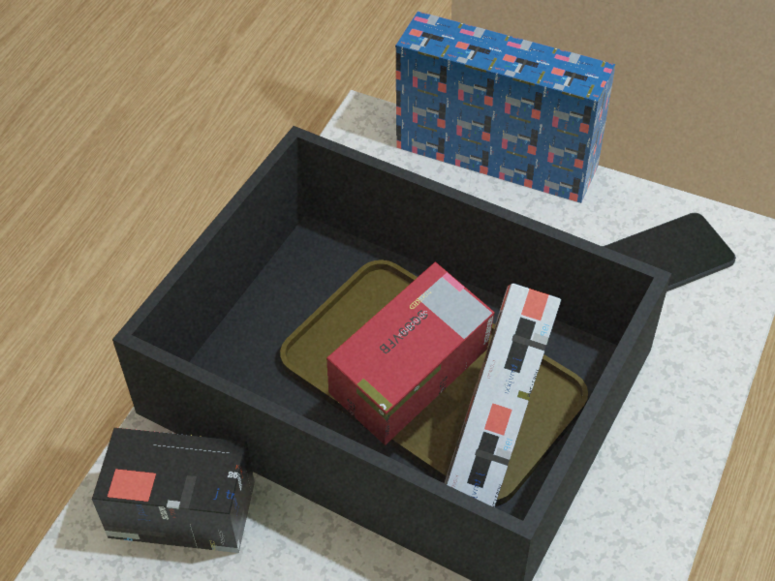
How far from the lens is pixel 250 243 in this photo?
1.22 meters

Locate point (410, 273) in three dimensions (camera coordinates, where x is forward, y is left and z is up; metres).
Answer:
(1.246, -0.023, 0.017)

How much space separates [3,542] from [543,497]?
1168 millimetres

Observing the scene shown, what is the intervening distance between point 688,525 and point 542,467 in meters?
0.14

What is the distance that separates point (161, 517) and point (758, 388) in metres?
1.27

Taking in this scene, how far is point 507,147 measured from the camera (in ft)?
4.28

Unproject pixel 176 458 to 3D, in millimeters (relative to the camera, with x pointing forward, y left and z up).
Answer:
(1050, 180, -143)

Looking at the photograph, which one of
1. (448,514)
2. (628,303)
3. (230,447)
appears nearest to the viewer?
(448,514)

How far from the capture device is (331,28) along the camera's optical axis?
102.35 inches

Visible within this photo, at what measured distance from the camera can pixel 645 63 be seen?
1.66 m

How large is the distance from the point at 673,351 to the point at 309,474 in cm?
38.6

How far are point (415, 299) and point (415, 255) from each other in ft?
0.78

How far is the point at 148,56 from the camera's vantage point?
255.3 centimetres

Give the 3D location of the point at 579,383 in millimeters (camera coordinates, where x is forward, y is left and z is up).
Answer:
(1160, -181, -88)

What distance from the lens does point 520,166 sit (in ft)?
4.32

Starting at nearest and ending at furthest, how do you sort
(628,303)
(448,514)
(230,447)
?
(448,514) → (230,447) → (628,303)

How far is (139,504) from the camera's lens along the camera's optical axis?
102.6cm

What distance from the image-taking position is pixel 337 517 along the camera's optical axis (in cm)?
109.5

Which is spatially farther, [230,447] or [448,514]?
[230,447]

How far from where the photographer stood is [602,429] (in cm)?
108.9

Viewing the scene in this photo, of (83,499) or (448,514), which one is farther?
(83,499)

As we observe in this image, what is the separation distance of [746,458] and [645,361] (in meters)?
0.84
